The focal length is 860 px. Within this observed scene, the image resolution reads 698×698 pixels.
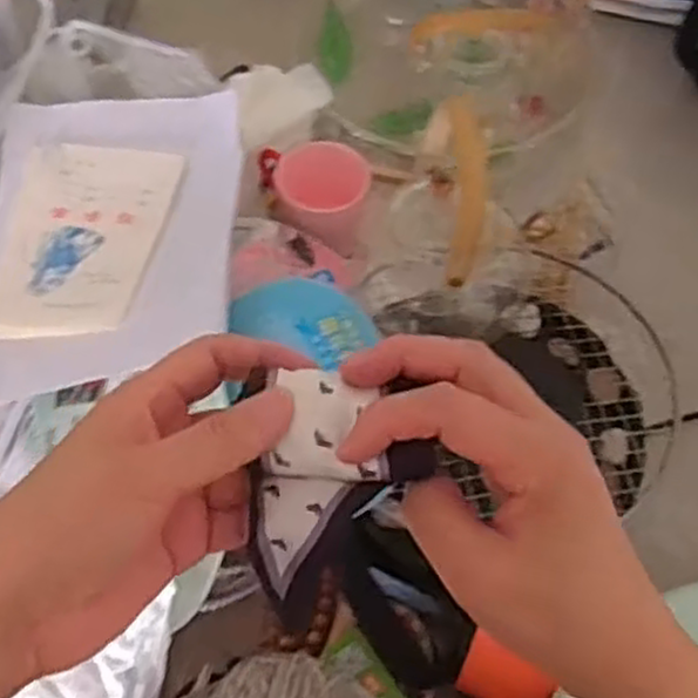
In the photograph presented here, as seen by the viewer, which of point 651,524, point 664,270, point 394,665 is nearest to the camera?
point 394,665

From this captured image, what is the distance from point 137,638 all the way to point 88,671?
4.1 centimetres

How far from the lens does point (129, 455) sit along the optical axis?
28.3 centimetres

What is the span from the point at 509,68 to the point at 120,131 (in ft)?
1.257

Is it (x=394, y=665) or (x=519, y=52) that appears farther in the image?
(x=519, y=52)

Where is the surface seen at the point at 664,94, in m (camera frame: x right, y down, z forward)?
(0.396, -0.320, 1.076)

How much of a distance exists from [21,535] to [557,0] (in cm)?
88.7

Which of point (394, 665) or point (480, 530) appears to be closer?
point (480, 530)

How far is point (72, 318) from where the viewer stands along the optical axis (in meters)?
0.674

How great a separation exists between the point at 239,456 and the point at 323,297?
398 millimetres

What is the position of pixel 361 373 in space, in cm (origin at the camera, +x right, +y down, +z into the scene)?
(0.5, 0.9, 31.6)

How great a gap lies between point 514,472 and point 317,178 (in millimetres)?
530

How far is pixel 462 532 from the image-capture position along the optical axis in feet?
0.957

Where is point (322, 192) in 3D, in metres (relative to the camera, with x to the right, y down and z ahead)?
(-0.024, -0.139, 0.766)

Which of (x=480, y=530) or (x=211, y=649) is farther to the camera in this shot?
(x=211, y=649)

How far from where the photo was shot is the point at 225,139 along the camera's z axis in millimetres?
748

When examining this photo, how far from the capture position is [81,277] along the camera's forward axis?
2.274ft

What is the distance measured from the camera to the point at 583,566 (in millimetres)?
287

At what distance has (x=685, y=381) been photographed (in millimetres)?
784

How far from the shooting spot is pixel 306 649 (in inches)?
23.00

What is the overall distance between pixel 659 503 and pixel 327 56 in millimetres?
604

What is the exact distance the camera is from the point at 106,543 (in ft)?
0.919

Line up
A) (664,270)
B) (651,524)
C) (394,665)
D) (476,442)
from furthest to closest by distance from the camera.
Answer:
(664,270) → (651,524) → (394,665) → (476,442)
